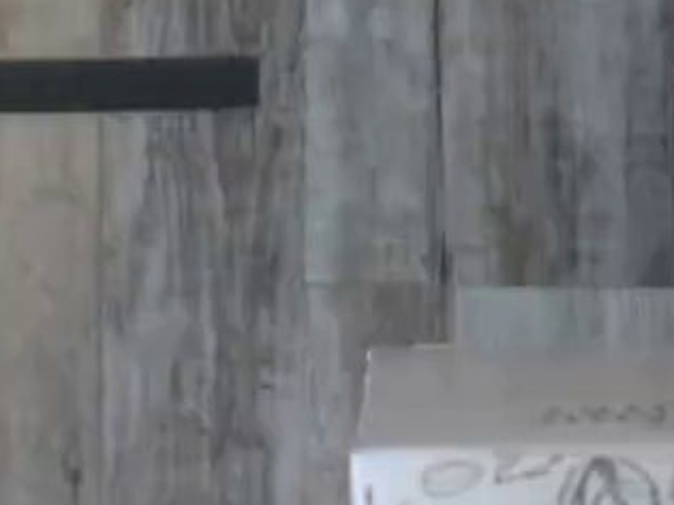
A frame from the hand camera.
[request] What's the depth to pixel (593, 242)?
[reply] around 45.8 centimetres
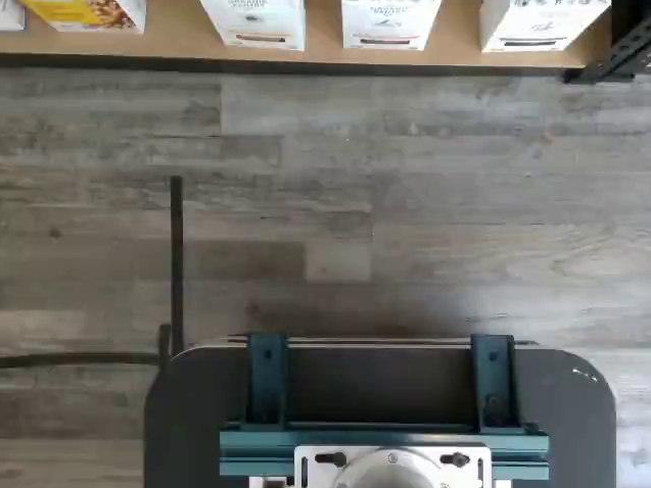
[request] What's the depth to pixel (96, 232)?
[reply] around 100.6 centimetres
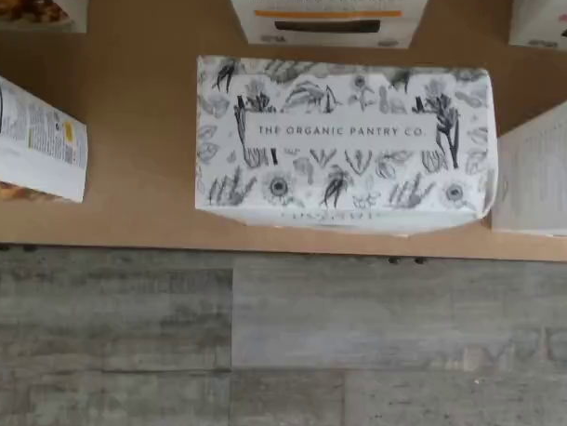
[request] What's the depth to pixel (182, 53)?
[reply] around 42.5 centimetres
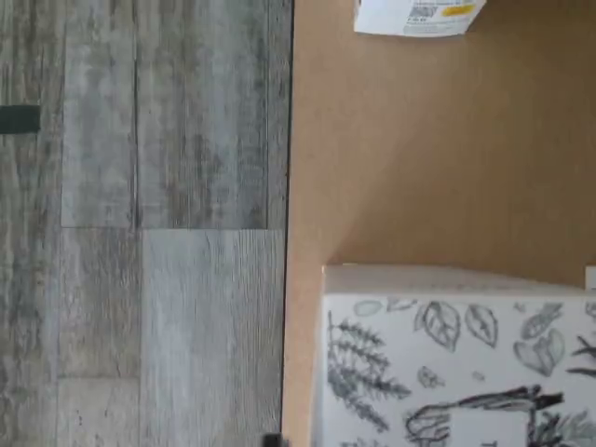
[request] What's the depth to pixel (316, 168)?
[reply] around 29.5 centimetres
